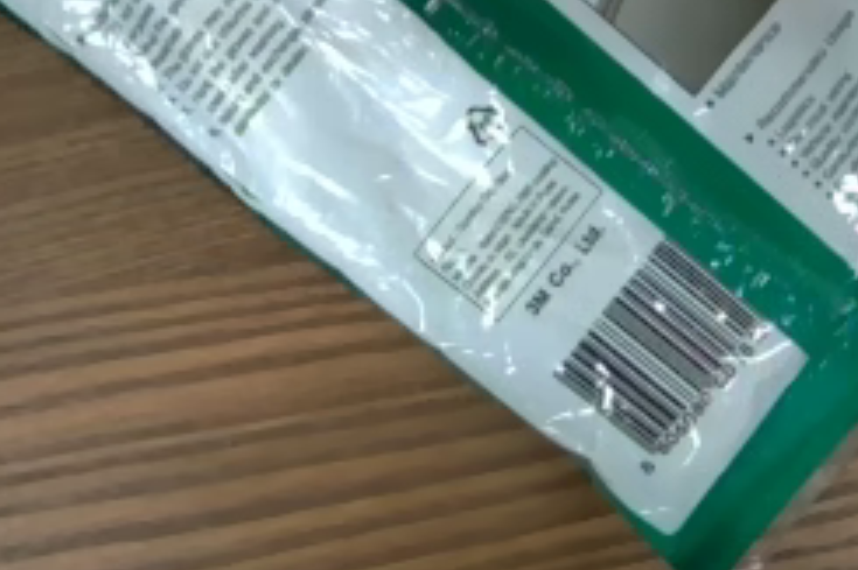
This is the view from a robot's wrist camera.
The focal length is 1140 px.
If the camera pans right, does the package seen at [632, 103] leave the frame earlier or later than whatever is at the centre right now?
Later
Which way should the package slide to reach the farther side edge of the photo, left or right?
Left
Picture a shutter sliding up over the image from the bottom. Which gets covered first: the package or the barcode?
The barcode
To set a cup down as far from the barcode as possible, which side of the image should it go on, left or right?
Left
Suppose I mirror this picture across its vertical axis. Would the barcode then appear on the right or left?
Left
